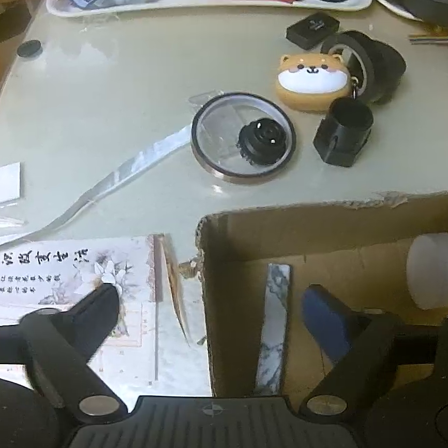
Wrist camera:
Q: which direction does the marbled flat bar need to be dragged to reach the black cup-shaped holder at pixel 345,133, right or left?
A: right
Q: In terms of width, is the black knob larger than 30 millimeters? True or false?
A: true
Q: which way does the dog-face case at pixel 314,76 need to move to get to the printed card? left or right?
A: left
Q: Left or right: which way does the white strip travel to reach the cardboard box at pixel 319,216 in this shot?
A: right
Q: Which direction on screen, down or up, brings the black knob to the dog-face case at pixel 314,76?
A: up
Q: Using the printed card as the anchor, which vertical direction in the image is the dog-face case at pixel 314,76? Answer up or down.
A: up
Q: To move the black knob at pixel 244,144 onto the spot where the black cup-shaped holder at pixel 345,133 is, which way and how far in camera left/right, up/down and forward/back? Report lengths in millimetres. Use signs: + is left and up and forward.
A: [-77, +7, -21]
